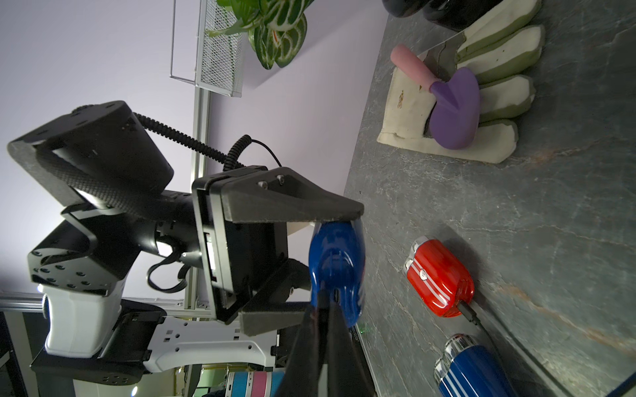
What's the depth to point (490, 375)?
164 millimeters
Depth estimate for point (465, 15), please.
235 millimeters
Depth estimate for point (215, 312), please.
155 millimeters
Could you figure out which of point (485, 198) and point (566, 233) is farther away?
Point (485, 198)
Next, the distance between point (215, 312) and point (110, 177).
106 millimeters
